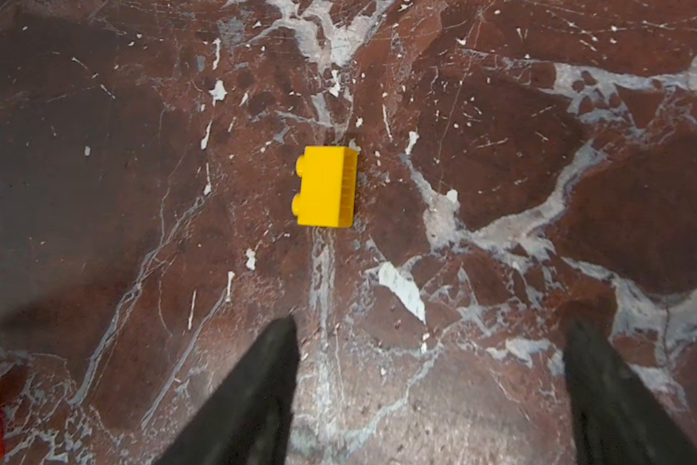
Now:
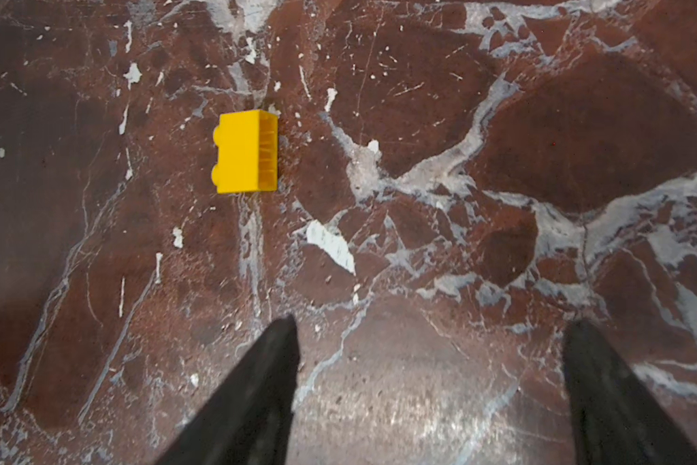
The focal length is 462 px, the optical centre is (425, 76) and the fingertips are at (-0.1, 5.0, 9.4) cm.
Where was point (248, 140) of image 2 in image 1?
[332, 175]
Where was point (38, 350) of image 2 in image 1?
[108, 350]
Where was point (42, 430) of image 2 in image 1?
[106, 429]
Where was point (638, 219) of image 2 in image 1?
out of view
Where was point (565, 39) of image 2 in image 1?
[659, 113]
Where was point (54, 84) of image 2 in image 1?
[142, 91]
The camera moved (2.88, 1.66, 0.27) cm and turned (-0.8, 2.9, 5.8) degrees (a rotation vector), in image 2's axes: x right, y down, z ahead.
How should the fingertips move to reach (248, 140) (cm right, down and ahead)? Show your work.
Match in image 1: (332, 175)
Lens distortion: small
With the camera's turn undone = (332, 175) rotated by (0.8, -2.9, -5.8) degrees = (318, 179)
Disparity in x = 318 - 248 = 70 px
Pixels from centre = 318 - 425 = -107 px
Depth = (focal length * move right - pixels from centre * move ahead) / disparity = (462 * 2.88 - (-107) * 0.27) / 70 = (1330.56 - (-28.89)) / 70 = 1359.45 / 70 = 19.4 cm
Right of the camera ≈ -7.4 cm
Down from the camera ≈ 2.5 cm
From the fingertips = (right, down, depth) - fingertips = (-7.4, 2.5, 19.4) - (-0.1, 5.0, 9.4) = (-7.3, -2.5, 10.0) cm
Between the fingers? no
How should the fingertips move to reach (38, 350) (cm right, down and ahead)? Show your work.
Match in image 1: (108, 350)
Lens distortion: small
With the camera's turn undone = (108, 350) rotated by (0.8, -2.9, -5.8) degrees = (106, 383)
Disparity in x = 106 - 38 = 68 px
Pixels from centre = 106 - 425 = -319 px
Depth = (focal length * move right - pixels from centre * move ahead) / disparity = (462 * 2.88 - (-319) * 0.27) / 68 = (1330.56 - (-86.13)) / 68 = 1416.69 / 68 = 20.8 cm
Right of the camera ≈ -17.5 cm
Down from the camera ≈ 11.6 cm
From the fingertips = (right, down, depth) - fingertips = (-17.5, 11.6, 20.8) - (-0.1, 5.0, 9.4) = (-17.4, 6.6, 11.4) cm
Between the fingers? no
